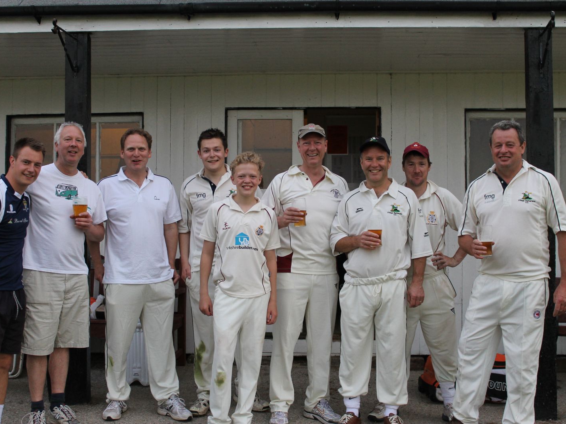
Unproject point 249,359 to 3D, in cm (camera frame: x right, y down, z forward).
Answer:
(-21, 94, 346)

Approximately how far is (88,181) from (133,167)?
1.05 ft

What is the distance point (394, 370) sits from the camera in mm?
3581

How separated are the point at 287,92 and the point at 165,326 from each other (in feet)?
8.93

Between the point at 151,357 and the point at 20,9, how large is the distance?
2.68 meters

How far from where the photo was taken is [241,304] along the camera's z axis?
3.44 m

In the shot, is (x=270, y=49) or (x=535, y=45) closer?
(x=535, y=45)

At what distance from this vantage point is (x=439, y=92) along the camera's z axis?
545cm

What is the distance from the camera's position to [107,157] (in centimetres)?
561

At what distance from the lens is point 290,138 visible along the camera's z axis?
555cm

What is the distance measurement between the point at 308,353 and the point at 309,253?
0.70 meters

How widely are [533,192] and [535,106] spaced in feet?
2.88

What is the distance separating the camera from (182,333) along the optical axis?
5324 mm

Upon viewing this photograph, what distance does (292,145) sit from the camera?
5536 mm

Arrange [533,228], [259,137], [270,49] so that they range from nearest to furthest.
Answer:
1. [533,228]
2. [270,49]
3. [259,137]

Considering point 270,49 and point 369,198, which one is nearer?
point 369,198

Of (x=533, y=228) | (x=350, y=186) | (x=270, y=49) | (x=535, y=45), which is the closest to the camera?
(x=533, y=228)

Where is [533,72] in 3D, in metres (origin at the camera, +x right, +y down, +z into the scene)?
(1.79, -1.00, 3.94)

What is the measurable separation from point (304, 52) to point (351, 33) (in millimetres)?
589

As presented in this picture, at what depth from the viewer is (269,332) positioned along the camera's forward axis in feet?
17.9

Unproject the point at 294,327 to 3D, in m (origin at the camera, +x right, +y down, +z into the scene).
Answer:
(0.08, 0.79, 3.73)

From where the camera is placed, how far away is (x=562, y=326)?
16.4 ft

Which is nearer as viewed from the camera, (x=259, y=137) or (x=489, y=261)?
(x=489, y=261)
